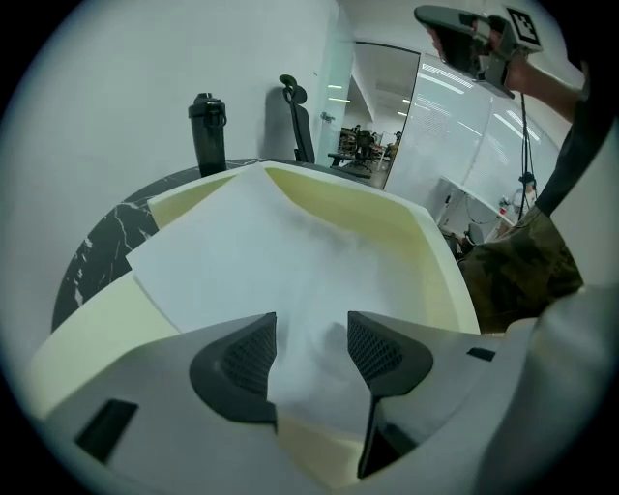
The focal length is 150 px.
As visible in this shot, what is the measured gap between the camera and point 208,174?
0.32 meters

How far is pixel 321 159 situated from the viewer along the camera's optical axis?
1619 mm

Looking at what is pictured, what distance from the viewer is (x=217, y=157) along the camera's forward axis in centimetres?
30.5

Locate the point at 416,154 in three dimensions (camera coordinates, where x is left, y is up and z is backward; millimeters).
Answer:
(-1530, 1342, -1625)

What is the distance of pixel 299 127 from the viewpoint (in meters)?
0.70

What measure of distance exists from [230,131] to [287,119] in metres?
0.60

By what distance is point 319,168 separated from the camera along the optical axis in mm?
521

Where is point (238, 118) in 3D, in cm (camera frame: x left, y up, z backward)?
(39.9, 71.5, -60.5)

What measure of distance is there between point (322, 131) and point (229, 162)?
1366mm

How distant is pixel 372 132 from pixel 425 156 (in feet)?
12.99

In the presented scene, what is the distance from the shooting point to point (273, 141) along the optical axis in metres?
0.96

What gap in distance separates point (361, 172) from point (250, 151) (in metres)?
0.72

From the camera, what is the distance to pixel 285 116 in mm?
924

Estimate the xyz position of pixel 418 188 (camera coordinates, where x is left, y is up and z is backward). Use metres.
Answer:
(-1.748, 0.956, -1.959)

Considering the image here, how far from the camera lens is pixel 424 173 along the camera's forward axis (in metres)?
1.75

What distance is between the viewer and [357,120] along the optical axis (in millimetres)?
4257

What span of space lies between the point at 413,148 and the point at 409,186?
0.62 m
